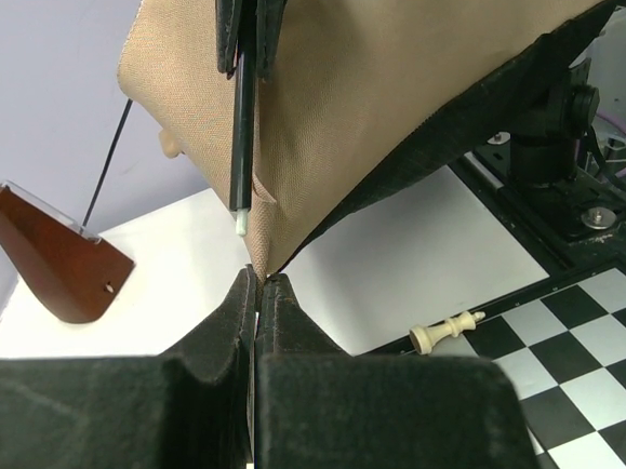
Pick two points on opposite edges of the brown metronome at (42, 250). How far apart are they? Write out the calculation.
Physical size: about 9.6 cm
Edge pixels: (23, 279), (66, 217)
Size in the image = sqrt((66 - 23)^2 + (279 - 217)^2) = 75 px
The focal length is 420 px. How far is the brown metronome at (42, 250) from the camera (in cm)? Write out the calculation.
Distance from the camera = focal length * physical size / size in the image = 420 * 9.6 / 75 = 53.8 cm
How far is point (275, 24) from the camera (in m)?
0.127
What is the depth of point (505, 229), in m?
0.452
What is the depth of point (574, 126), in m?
0.392
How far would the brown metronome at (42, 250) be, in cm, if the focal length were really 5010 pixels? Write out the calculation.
Distance from the camera = focal length * physical size / size in the image = 5010 * 9.6 / 75 = 641.3 cm
